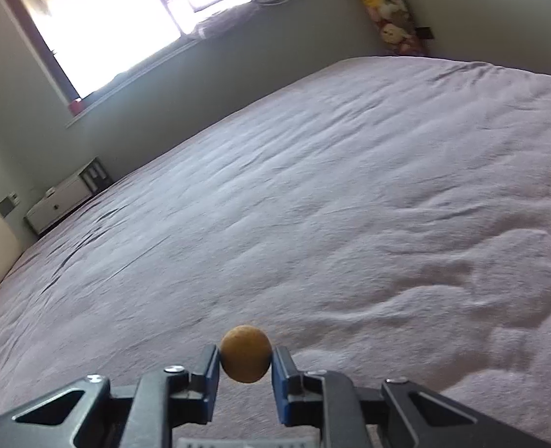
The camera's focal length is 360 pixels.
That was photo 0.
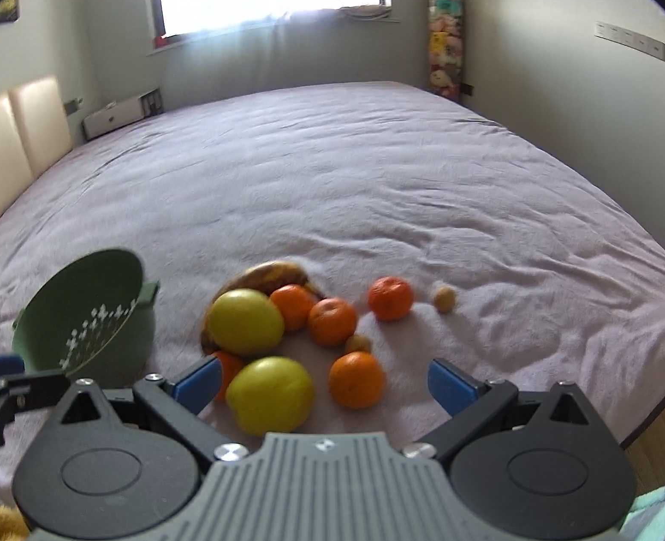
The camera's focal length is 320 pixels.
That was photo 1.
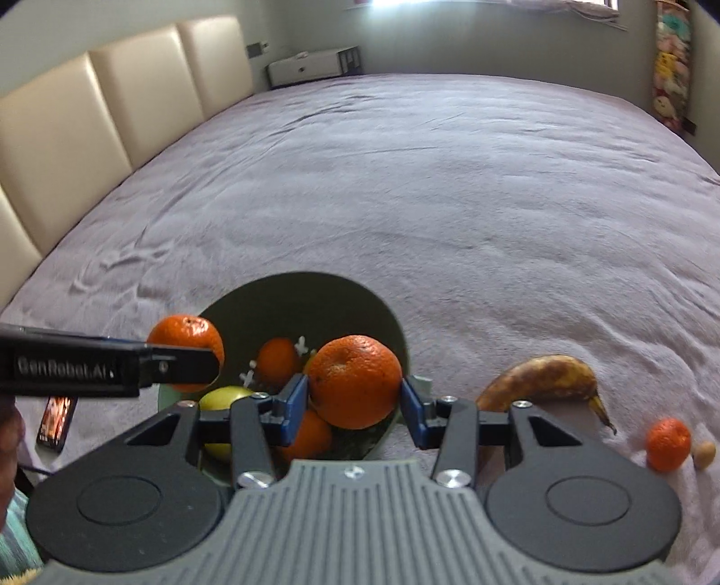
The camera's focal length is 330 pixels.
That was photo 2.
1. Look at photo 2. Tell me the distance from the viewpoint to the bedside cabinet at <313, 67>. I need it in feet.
Depth: 5.4 ft.
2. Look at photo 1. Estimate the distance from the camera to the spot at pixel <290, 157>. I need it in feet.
Estimated at 2.2 ft.
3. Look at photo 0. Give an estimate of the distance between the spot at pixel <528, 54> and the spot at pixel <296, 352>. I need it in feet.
That's roughly 6.1 ft.
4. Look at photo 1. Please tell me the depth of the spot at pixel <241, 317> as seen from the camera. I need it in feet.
Approximately 0.9 ft.
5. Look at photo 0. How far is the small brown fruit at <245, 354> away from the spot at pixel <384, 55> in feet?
Estimated: 8.5 ft.
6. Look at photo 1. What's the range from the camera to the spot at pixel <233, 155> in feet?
Somewhere near 2.4 ft.
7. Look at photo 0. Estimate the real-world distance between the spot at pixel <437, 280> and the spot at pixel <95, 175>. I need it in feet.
I get 7.2 ft.
